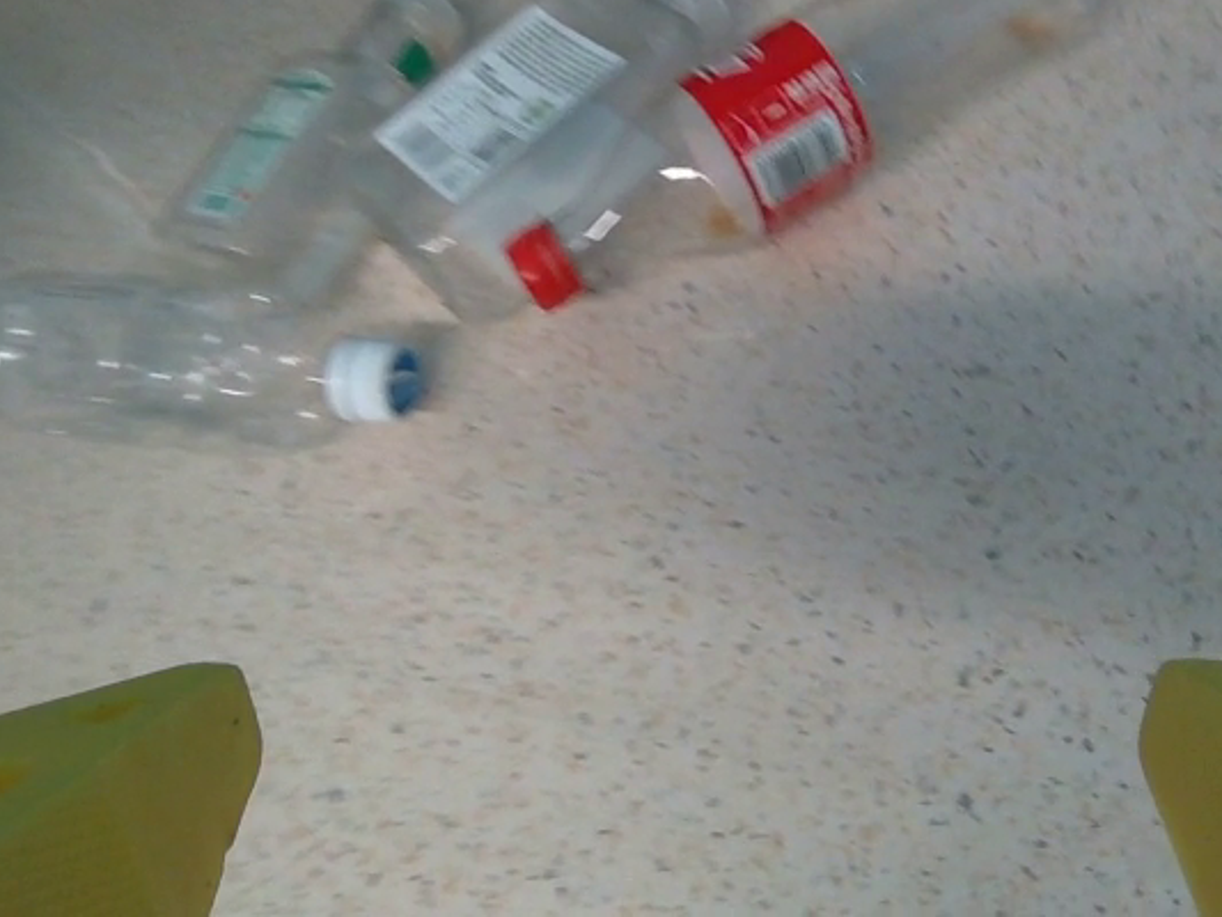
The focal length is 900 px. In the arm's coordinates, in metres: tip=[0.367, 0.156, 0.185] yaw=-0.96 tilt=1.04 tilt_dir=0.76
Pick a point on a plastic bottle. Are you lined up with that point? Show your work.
Plastic bottle: pixel (558, 81)
Where the gripper would land if it went straight down: (861, 843)
Offset right in the image ~ -0.080 m
Offset up in the image ~ 0.252 m
Image right, in the arm's axes = (cos(yaw), sin(yaw)) = (cos(-0.96), sin(-0.96)) = (0.574, -0.819)
Image up, in the arm's axes = (-sin(yaw), cos(yaw)) = (0.819, 0.574)
Move = offset right * image right + offset up * image up = -0.080 * (0.574, -0.819) + 0.252 * (0.819, 0.574) = (0.160, 0.210) m
New position = tip + move = (0.367, 0.156) + (0.160, 0.210) = (0.527, 0.366) m
Length of the move = sqrt(0.160**2 + 0.210**2) = 0.264 m
Lined up (within 0.02 m)? 0.264 >= 0.02, so no
